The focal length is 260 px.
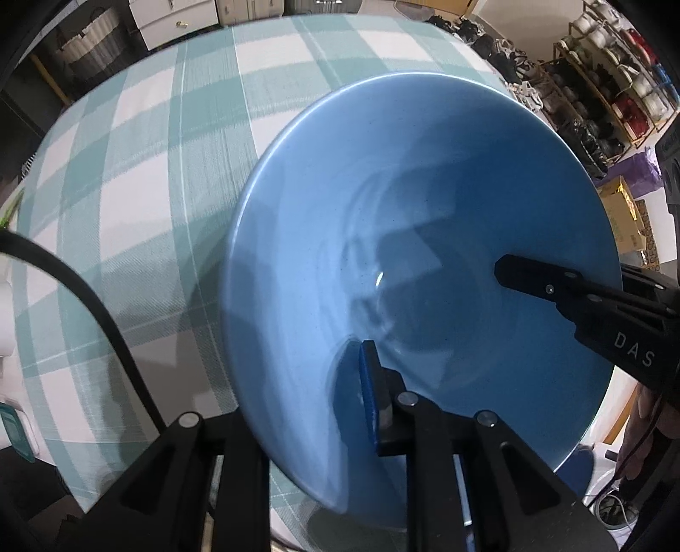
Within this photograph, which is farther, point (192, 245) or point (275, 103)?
point (275, 103)

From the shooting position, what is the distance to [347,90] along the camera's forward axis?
75mm

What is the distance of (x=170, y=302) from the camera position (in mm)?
153

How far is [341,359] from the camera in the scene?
11.2 centimetres

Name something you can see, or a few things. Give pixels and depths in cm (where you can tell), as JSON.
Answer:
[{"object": "large blue bowl", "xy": [322, 221], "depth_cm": 10.4}, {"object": "teal-and-white checked tablecloth", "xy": [140, 169], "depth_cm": 16.2}, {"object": "shoe rack", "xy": [612, 93]}, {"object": "dark basket", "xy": [89, 38]}]

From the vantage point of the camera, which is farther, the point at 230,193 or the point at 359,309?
the point at 230,193

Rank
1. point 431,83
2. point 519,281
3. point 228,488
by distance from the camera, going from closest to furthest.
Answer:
point 228,488 < point 431,83 < point 519,281

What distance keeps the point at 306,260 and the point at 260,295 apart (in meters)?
0.03

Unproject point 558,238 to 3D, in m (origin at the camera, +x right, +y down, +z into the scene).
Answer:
(0.115, -0.022, 0.098)

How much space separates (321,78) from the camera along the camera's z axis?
0.19 m

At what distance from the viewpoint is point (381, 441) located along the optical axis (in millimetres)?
62

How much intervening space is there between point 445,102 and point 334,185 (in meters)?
0.06

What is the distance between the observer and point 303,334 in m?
0.09

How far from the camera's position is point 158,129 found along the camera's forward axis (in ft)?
0.55

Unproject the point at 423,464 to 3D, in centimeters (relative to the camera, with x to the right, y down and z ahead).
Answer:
(2.0, 4.3, 4.8)

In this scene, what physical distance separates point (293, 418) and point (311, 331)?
3.6 cm

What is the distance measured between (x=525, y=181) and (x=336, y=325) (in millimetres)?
119

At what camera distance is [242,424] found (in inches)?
2.52
